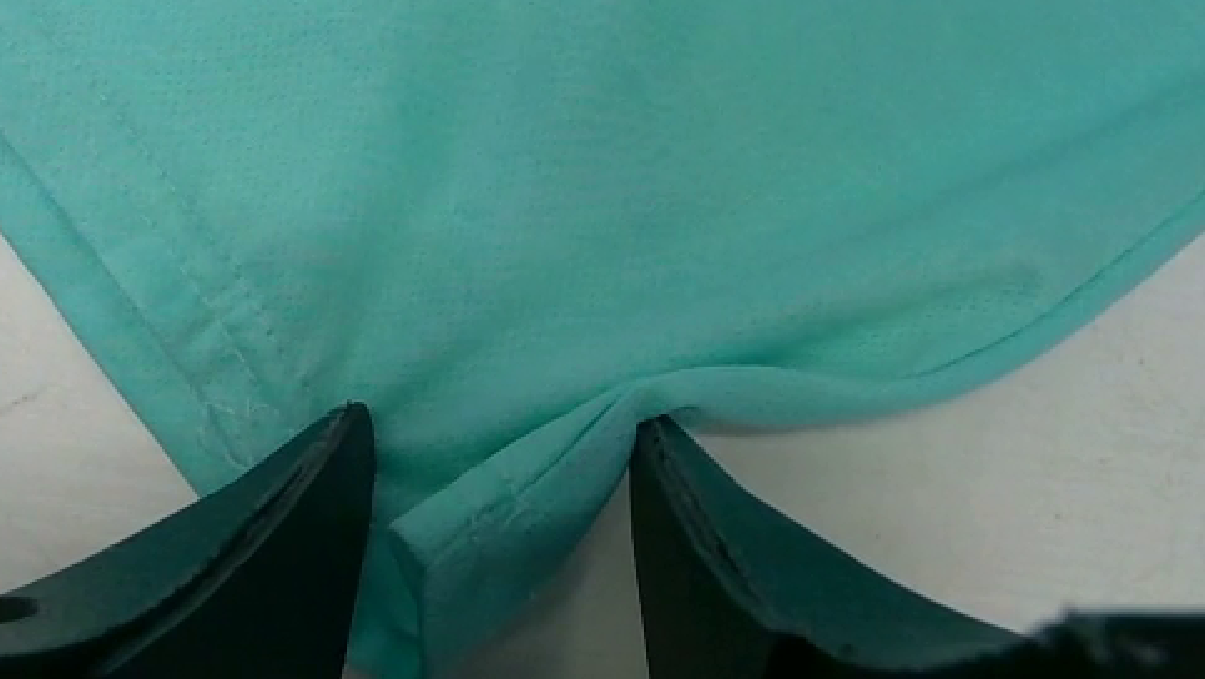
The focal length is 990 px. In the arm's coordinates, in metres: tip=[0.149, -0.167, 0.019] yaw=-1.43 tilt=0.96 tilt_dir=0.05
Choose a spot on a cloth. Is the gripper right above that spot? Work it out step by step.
Cloth: pixel (527, 71)
Going straight down, the gripper lands at: (498, 408)
Gap right in the image ≈ 0.004 m
Gap up in the image ≈ 0.052 m
Image right, in the arm's axes = (cos(yaw), sin(yaw)) = (cos(-1.43), sin(-1.43)) = (0.140, -0.990)
Image up, in the arm's axes = (-sin(yaw), cos(yaw)) = (0.990, 0.140)
Move = gap right × image right + gap up × image up = 0.004 × (0.140, -0.990) + 0.052 × (0.990, 0.140) = (0.052, 0.003) m
Goal = tip + move = (0.149, -0.167) + (0.052, 0.003) = (0.201, -0.164) m
Distance to move = √(0.052² + 0.003²) = 0.052 m
Lined up (within 0.02 m)? 0.052 ≥ 0.02, so no
